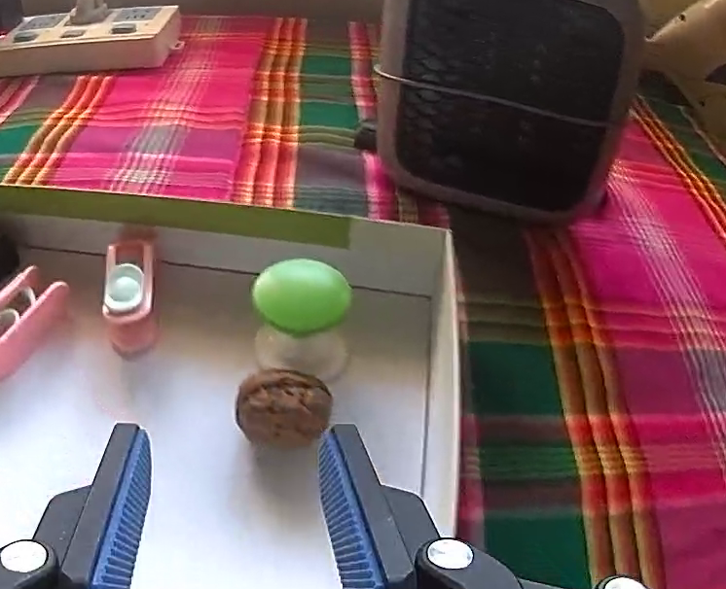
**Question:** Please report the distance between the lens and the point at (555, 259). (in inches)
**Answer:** Roughly 10.8in.

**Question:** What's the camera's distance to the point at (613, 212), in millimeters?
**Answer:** That's 314mm.

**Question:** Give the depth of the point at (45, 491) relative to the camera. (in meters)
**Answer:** Looks like 0.164m.

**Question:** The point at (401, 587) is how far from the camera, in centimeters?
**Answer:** About 7.6cm.

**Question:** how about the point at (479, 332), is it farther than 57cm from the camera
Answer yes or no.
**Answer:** No.

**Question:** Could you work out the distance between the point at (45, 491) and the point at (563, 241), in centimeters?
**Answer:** Estimated: 25.0cm.

